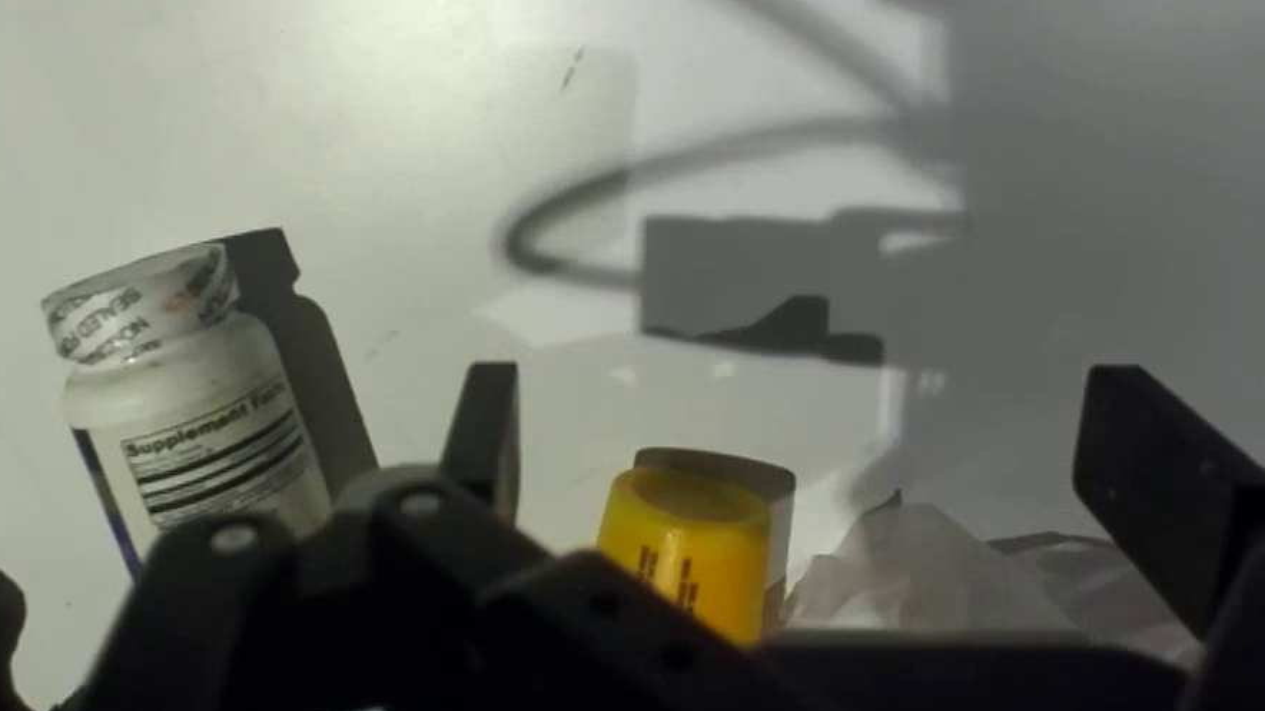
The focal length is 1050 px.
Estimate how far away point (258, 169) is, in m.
0.250
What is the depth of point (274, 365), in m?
0.238
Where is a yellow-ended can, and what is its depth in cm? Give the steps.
Position in the image: (687, 524)
Edges: (600, 533), (766, 569)
Span in the image = sqrt((766 - 600)^2 + (569 - 533)^2) = 170 px
Physical span: about 3.7 cm
Depth = focal length * physical span / span in the image = 1050 * 3.7 / 170 = 22.9 cm
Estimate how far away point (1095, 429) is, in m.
0.156
